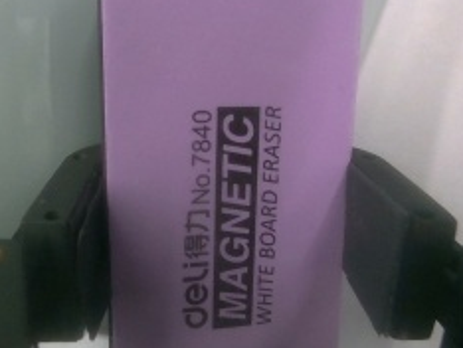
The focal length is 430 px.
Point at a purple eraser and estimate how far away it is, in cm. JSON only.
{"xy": [232, 6], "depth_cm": 7.6}
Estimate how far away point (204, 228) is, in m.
0.078
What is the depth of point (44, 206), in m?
0.073
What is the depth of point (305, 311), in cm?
8.3
